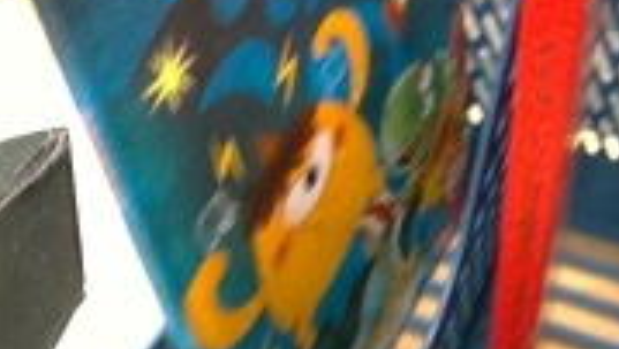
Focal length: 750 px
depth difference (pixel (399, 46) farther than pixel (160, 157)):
11.0 centimetres
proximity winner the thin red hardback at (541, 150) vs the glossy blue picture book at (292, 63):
The thin red hardback
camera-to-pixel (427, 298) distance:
37.4 centimetres
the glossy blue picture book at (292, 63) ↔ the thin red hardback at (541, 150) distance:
9.4 centimetres
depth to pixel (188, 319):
21.1 centimetres
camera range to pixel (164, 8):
17.7 centimetres
